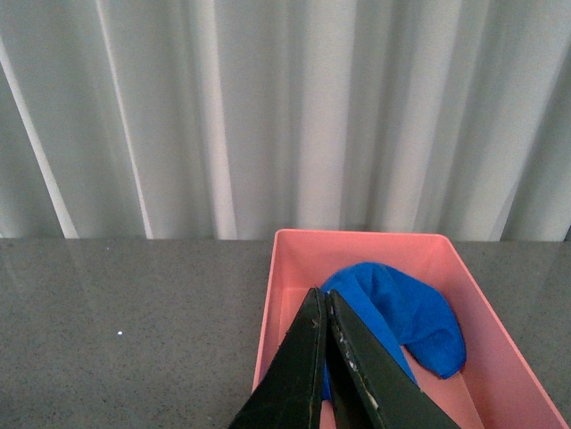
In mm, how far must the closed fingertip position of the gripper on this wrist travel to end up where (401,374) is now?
37

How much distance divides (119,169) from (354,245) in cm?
44.8

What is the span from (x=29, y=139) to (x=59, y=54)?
0.536 feet

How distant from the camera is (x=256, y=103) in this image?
0.562 m

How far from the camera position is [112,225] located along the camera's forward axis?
701 mm

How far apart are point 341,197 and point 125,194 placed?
407 mm

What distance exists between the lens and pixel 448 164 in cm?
63.1

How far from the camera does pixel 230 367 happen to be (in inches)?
16.67

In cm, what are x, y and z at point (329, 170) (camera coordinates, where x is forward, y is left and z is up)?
(60.2, -7.4, 8.2)

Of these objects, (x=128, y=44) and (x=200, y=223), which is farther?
(x=200, y=223)

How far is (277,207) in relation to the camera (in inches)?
26.52

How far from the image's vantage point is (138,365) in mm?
426

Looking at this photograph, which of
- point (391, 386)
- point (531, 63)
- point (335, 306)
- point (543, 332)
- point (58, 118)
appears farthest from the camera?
point (58, 118)

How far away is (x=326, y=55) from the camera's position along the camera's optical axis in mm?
513

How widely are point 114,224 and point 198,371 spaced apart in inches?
15.99

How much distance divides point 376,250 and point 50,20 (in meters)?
0.577

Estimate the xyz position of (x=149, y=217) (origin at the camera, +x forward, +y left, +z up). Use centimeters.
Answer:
(65.1, 25.0, 0.3)

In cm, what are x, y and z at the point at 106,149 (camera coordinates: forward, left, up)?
(63.0, 32.0, 12.4)

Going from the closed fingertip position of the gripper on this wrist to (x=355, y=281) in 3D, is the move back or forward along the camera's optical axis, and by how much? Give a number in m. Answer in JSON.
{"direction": "forward", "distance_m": 0.278}

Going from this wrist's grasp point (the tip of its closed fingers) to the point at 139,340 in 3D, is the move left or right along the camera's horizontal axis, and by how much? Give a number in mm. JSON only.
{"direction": "left", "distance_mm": 198}

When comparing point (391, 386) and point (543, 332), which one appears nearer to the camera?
point (391, 386)

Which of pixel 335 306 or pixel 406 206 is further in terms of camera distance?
pixel 406 206

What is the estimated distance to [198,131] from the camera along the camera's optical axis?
1.995 feet

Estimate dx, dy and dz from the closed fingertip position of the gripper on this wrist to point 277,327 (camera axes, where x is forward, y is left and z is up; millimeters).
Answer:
(338, 18, -112)

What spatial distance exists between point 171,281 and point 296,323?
520 mm

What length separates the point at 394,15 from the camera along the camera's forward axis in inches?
20.35

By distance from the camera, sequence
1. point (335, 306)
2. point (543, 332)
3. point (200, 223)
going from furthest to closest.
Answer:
1. point (200, 223)
2. point (543, 332)
3. point (335, 306)
